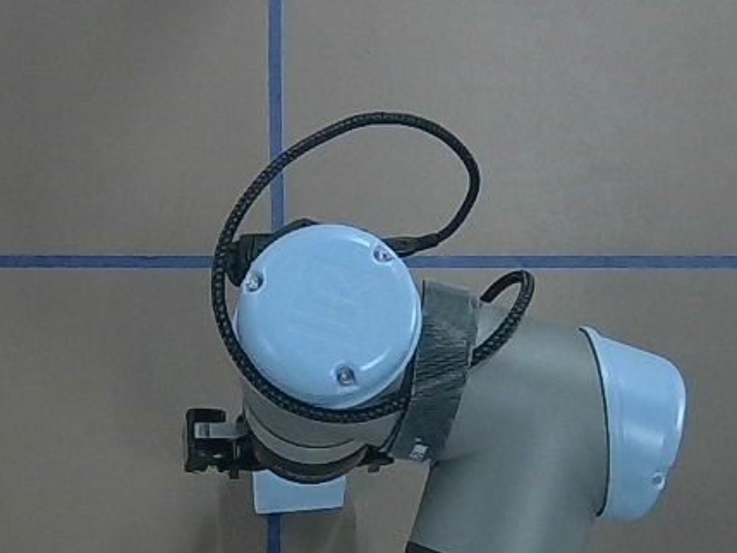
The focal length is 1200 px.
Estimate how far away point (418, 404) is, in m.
0.487
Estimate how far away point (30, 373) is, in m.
0.866
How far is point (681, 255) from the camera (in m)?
0.904
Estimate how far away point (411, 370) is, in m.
0.483
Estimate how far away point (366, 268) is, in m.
0.476
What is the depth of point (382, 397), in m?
0.489
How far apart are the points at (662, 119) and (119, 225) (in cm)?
43.2
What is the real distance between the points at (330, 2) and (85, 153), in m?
0.241
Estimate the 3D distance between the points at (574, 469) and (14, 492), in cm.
46.4
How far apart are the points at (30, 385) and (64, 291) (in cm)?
7.9
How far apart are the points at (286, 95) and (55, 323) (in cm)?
25.9
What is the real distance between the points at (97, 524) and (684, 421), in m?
0.456
